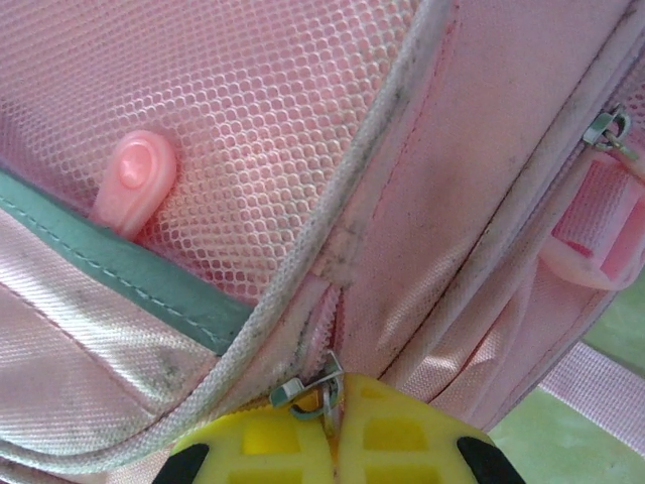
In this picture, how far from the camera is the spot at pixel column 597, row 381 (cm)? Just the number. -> 16.1
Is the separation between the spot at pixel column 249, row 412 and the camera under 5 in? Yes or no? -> yes
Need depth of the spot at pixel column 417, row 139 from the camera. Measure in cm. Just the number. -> 8.4
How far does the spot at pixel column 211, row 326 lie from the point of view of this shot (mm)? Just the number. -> 76
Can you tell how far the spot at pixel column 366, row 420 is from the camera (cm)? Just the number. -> 7.0
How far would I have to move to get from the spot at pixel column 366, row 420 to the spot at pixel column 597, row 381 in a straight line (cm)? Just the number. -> 14.1
